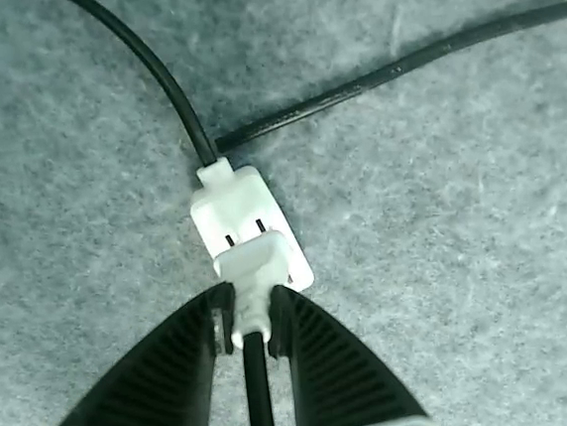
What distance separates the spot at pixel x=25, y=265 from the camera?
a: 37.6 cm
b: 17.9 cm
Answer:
b
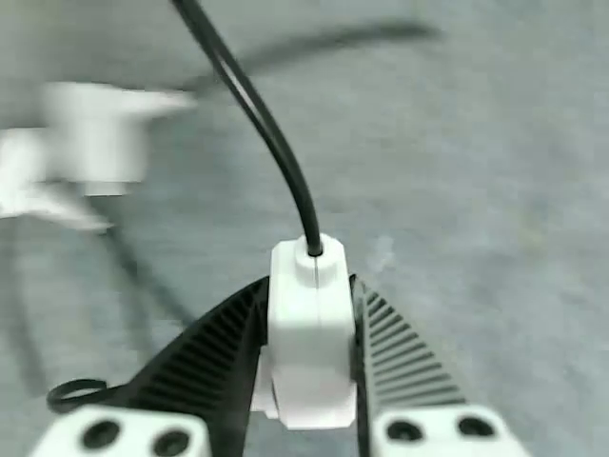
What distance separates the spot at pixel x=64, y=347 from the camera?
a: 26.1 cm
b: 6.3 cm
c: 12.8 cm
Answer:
a
